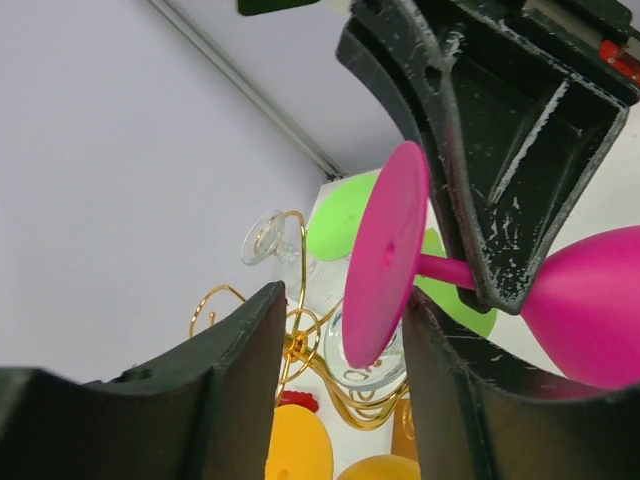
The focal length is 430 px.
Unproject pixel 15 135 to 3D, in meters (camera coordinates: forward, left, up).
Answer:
(0.627, 0.431, 0.148)

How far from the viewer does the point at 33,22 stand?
65.9 cm

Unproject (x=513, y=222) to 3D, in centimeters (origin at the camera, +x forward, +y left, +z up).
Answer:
(14.5, -6.7, 0.6)

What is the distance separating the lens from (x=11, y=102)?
0.629 m

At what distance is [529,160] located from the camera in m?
0.149

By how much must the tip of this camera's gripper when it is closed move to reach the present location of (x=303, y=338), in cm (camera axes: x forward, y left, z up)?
(16.9, 1.9, -5.3)

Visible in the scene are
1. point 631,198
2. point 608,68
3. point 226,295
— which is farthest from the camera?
point 226,295

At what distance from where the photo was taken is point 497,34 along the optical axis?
0.454ft

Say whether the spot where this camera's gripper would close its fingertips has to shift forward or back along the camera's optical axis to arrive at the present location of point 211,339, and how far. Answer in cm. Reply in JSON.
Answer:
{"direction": "back", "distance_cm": 5.3}

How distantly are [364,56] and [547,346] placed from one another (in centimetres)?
12.9

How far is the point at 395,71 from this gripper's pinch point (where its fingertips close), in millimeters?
87

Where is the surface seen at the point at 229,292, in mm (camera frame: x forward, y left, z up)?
(845, 174, -101)

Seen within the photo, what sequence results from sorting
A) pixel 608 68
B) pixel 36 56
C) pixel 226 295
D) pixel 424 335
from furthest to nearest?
1. pixel 226 295
2. pixel 36 56
3. pixel 608 68
4. pixel 424 335

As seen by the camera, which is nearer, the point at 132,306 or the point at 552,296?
the point at 552,296

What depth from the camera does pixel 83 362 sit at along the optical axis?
65.4 cm

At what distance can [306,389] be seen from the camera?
2.369 feet

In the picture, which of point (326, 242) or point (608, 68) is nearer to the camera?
point (608, 68)

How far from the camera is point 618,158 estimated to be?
57.4cm

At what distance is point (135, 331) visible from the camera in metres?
0.713

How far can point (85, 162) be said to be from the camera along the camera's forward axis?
68.9 centimetres

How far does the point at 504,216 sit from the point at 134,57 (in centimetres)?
79.4

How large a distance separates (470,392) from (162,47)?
2.915 ft

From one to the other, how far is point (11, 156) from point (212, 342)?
682 mm

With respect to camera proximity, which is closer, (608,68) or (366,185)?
(608,68)

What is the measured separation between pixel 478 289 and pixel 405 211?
0.038 m

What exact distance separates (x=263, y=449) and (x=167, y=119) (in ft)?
2.587

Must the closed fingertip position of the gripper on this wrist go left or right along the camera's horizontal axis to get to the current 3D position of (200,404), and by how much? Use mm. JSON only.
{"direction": "left", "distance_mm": 23}
